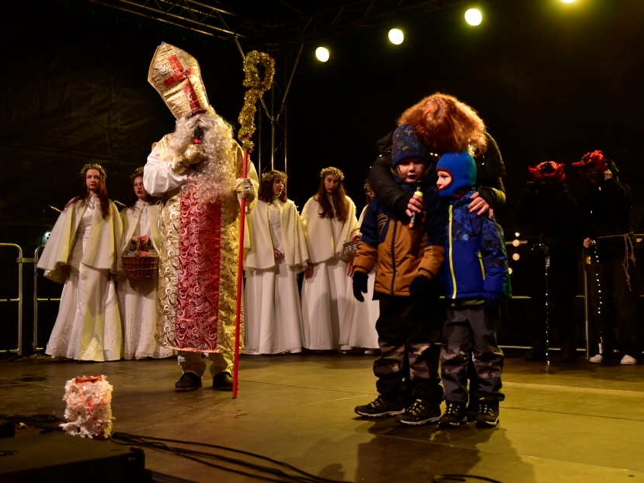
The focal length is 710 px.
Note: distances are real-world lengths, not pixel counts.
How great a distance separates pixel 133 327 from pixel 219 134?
3215 millimetres

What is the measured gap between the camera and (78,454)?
7.53 feet

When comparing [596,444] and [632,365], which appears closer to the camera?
[596,444]

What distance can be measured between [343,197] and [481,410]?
4.94 meters

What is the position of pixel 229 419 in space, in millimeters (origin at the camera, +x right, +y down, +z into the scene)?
(-468, 897, 3588)

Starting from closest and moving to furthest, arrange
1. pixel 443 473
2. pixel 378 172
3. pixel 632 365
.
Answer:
1. pixel 443 473
2. pixel 378 172
3. pixel 632 365

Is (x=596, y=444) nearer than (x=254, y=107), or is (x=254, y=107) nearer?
(x=596, y=444)

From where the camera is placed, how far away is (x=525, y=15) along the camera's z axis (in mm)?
8400

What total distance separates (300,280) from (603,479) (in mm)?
8096

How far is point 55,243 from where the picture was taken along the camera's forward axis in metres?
7.10

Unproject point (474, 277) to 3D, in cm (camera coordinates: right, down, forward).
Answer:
(71, 17, 330)

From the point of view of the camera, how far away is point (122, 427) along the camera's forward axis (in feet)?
11.2

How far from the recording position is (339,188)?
8024 millimetres

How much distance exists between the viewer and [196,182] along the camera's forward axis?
4777 mm

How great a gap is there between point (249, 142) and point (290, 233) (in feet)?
11.1

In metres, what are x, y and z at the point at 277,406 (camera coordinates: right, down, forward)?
(-0.25, 0.93, 4.00)

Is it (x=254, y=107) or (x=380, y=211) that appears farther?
(x=254, y=107)

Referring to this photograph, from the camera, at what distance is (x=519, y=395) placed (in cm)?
438

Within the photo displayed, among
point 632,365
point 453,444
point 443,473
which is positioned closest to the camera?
point 443,473

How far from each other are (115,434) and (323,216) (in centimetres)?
509

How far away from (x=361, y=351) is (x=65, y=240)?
132 inches

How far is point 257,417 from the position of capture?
144 inches

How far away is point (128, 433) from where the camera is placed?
3.28m
